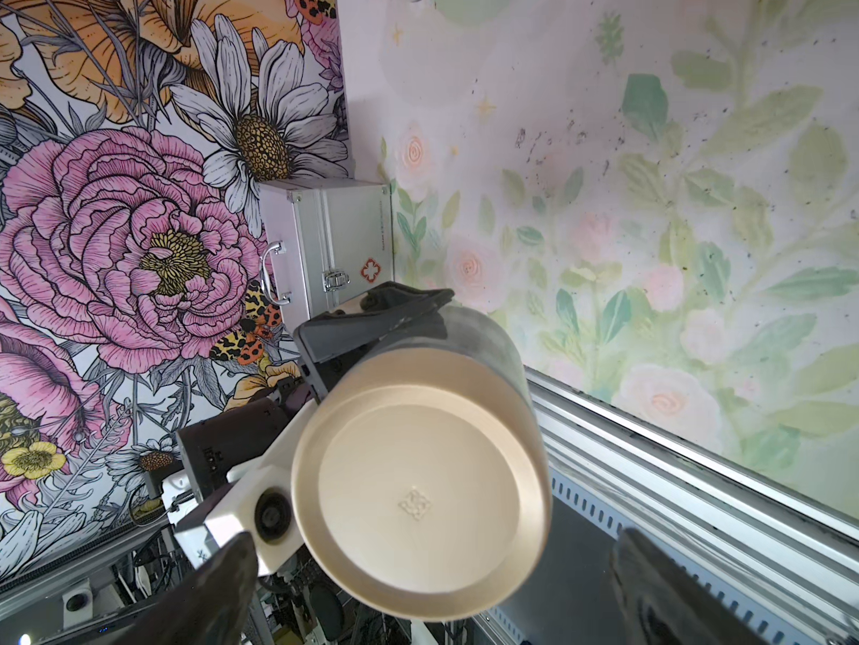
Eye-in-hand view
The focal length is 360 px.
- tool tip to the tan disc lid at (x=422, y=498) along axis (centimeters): 1.2
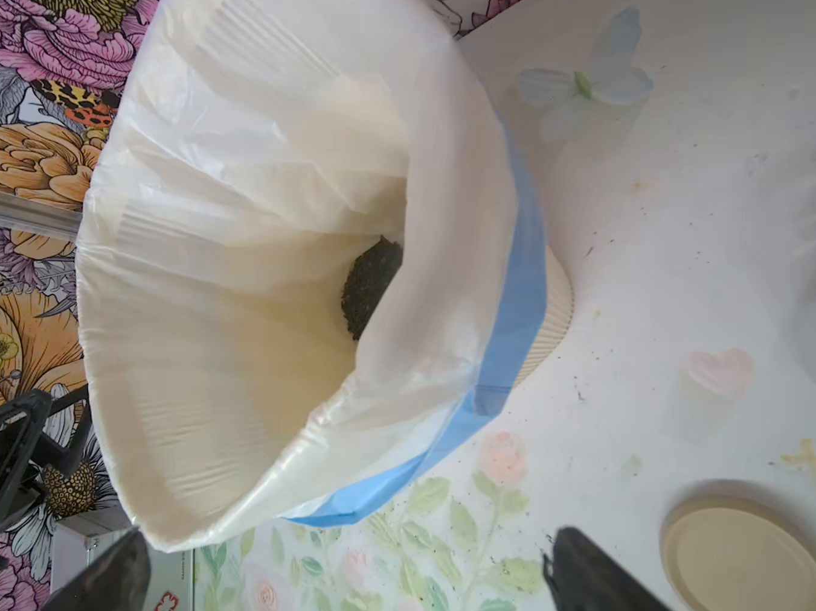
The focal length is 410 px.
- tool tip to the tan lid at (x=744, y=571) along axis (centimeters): 11.0
